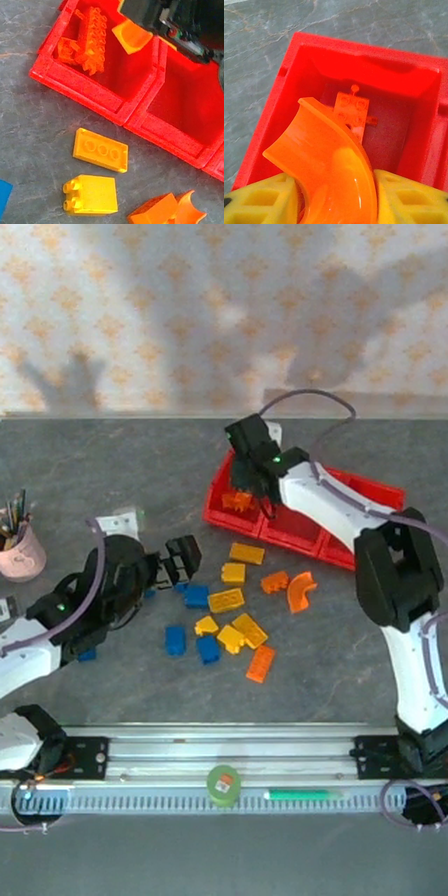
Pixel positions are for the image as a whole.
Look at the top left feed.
Operator: Grasp planning: width of the yellow lego at column 91, row 194? Give it in m. Just the number.
Robot: 0.034
Operator: How long is the yellow lego at column 91, row 194 from one end to the other? Give it in m. Just the number.
Robot: 0.050
